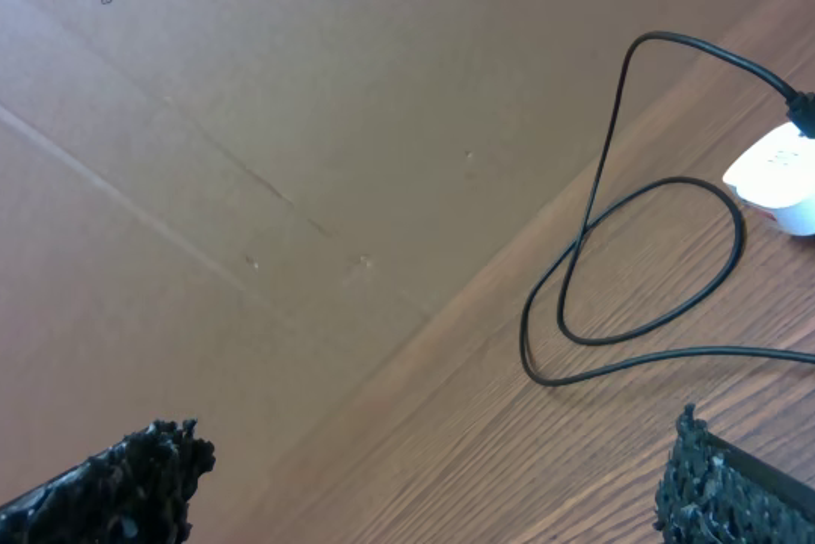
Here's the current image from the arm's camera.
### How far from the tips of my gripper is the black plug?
Around 26.1 centimeters

